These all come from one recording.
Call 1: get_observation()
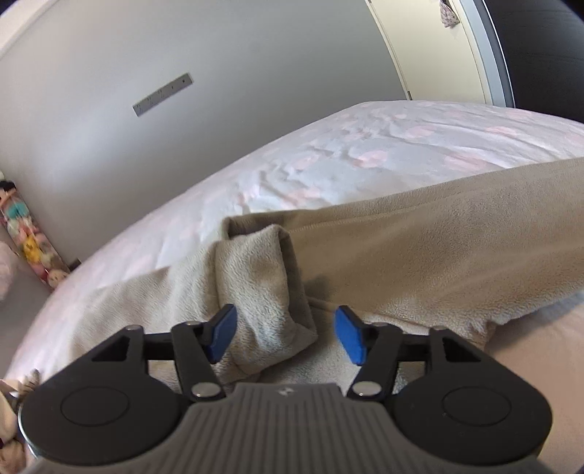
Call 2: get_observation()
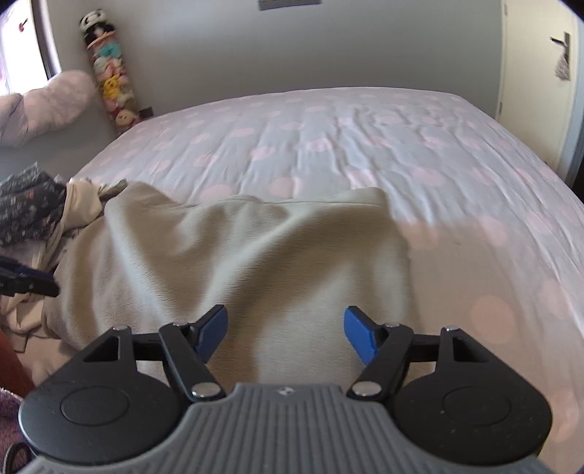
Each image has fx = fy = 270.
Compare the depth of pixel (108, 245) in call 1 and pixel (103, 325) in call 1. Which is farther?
pixel (108, 245) in call 1
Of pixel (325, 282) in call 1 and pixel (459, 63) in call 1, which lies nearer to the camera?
pixel (325, 282) in call 1
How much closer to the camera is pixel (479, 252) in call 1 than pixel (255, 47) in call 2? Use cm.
139.1 centimeters
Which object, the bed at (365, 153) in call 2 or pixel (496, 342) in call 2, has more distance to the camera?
the bed at (365, 153) in call 2
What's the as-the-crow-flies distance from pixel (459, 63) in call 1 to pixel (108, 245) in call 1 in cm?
219.3 centimeters
